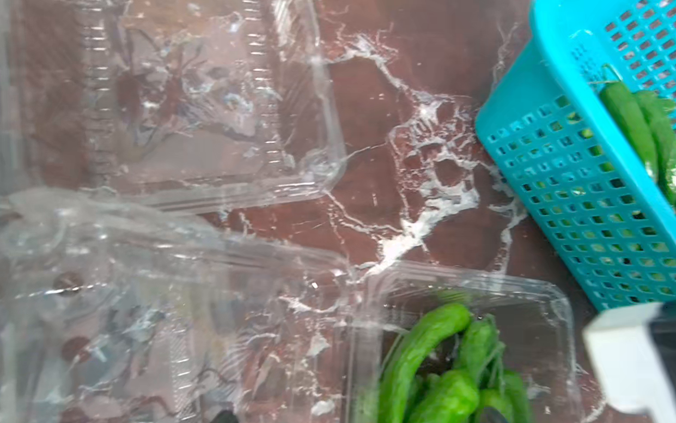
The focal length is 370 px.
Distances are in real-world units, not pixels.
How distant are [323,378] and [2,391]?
0.15 metres

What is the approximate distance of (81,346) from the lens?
0.18 metres

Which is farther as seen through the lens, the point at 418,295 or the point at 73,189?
the point at 418,295

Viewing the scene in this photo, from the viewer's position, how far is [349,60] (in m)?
0.27

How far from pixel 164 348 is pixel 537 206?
0.851ft

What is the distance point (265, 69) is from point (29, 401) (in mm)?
203

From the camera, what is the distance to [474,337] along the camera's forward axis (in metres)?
0.23

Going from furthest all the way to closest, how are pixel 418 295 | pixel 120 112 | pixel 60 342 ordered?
pixel 418 295
pixel 120 112
pixel 60 342

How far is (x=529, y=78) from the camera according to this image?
213 millimetres

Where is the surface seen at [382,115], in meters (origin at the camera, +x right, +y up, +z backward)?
(0.032, 0.064, -0.263)

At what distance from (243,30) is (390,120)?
11.3cm

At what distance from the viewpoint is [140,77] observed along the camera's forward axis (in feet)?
0.71

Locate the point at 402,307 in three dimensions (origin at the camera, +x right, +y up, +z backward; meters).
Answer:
(0.043, -0.059, -0.237)

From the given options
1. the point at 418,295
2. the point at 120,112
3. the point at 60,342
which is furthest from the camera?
the point at 418,295

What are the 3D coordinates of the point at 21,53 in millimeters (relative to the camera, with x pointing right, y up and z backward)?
(-165, 77, -201)

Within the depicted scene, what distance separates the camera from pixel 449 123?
282 millimetres

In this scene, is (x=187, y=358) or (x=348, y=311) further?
(x=348, y=311)

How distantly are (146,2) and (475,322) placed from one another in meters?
0.28

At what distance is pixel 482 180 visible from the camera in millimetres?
280

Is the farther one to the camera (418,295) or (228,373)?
(418,295)

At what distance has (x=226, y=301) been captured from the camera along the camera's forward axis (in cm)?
20.5

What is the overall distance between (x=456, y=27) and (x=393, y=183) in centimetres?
15.0

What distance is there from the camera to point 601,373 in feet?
0.45
